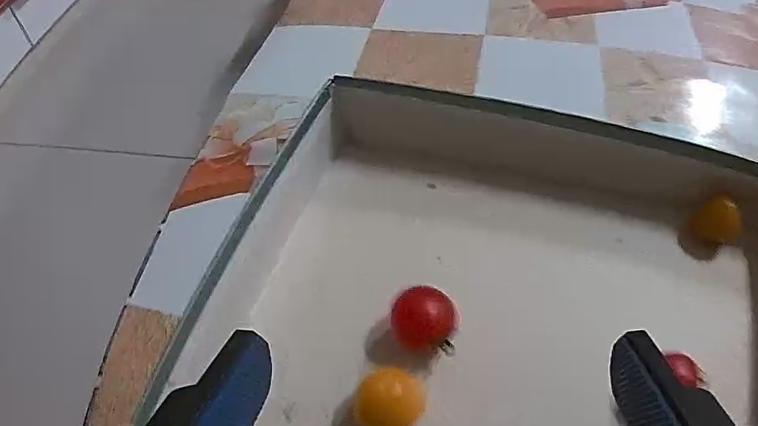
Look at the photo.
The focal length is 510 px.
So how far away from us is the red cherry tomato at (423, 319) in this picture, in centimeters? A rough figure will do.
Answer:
Roughly 16 centimeters.
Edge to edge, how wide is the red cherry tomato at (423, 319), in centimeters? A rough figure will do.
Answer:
Roughly 2 centimeters.
